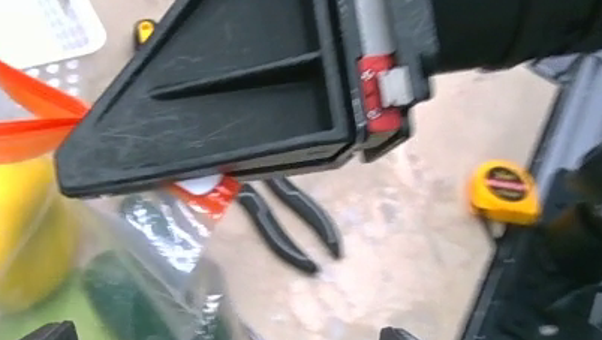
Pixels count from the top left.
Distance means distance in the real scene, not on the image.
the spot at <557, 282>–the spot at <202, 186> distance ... 44.4 centimeters.
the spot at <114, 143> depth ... 18.0 centimeters.
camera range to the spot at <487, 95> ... 69.1 centimeters.
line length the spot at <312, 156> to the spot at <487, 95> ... 54.3 centimeters.
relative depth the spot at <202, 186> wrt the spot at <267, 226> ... -32.2 centimeters.
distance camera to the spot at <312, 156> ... 18.7 centimeters.
